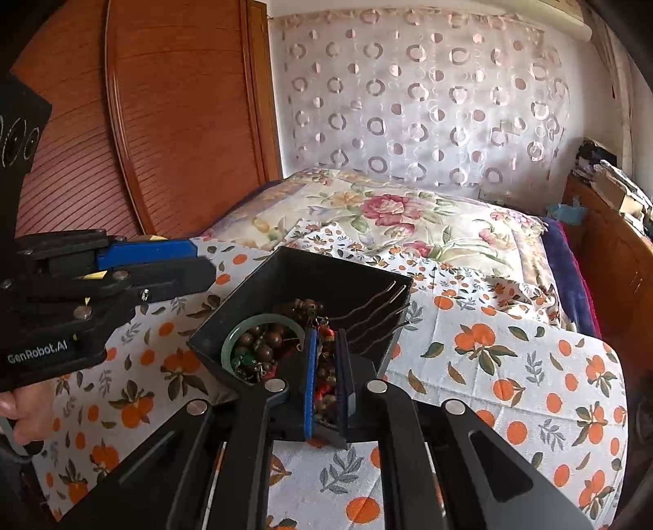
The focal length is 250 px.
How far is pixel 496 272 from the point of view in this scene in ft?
2.182

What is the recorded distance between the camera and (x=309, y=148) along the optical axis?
6.597 feet

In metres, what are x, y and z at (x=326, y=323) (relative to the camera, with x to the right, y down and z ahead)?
(0.001, 0.038, 0.200)

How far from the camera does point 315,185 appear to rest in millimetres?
1194

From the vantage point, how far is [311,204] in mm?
1052

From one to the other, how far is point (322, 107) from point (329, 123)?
159 mm

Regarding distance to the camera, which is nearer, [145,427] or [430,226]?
[145,427]

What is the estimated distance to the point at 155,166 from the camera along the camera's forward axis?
683mm

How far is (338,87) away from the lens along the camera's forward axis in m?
1.568

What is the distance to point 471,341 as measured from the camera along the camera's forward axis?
20.0 cm

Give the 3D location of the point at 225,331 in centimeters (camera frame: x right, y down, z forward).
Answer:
(-8.2, 4.6, 19.1)

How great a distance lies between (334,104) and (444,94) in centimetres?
86.8

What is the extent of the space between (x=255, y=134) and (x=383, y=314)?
124.9 cm

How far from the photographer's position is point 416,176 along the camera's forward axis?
5.893 feet

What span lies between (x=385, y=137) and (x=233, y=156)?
123.1cm

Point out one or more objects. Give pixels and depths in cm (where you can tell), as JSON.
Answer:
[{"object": "orange-print cloth", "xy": [509, 359], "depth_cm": 17.6}, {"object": "beaded string", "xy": [325, 379]}]

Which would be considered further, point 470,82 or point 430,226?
point 470,82

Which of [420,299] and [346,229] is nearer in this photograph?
[420,299]
